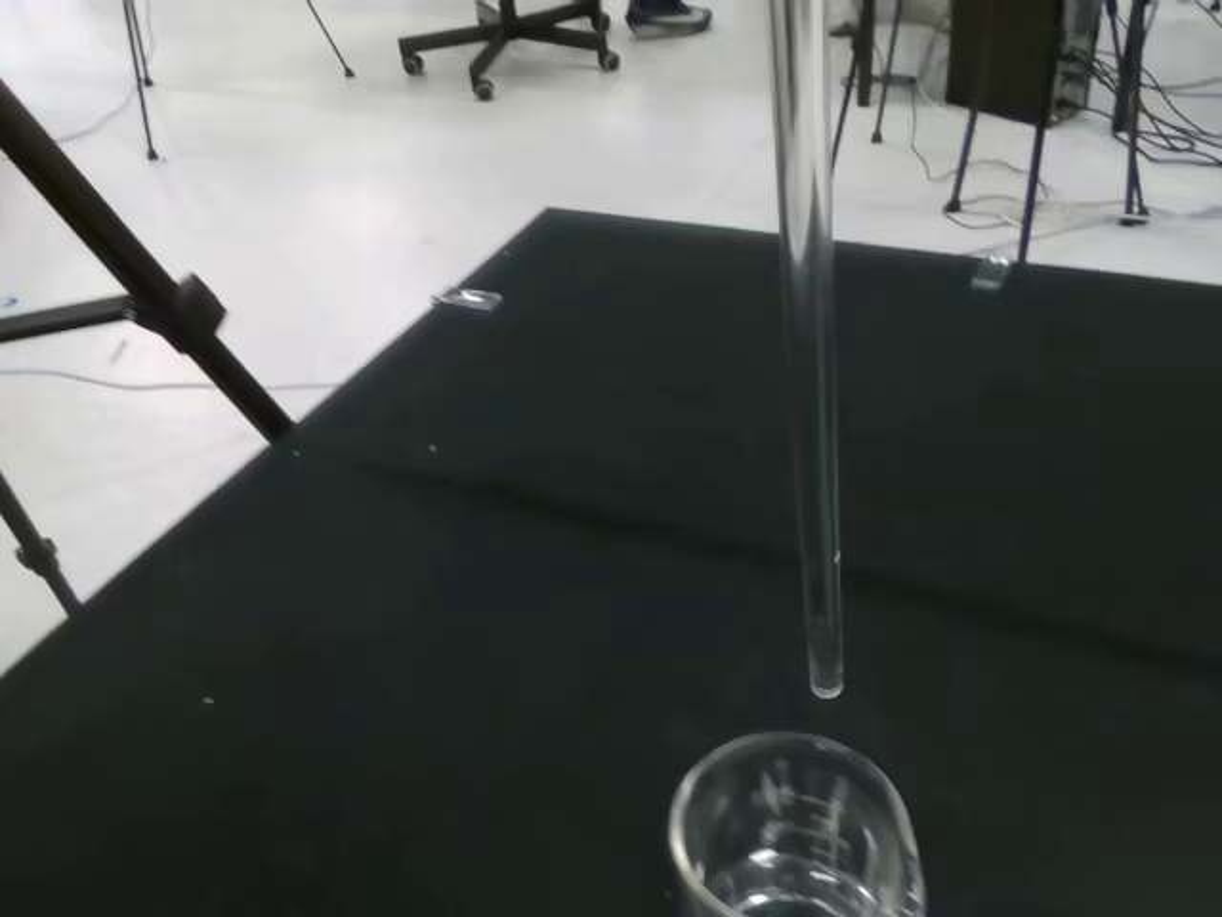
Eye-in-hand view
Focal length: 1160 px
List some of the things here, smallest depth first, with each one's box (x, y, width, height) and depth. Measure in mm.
clear glass beaker: [668, 734, 256, 183], 380 mm
black tripod: [0, 82, 292, 533], 669 mm
black tripod: [1107, 0, 42, 225], 2525 mm
black tripod: [122, 0, 36, 162], 3606 mm

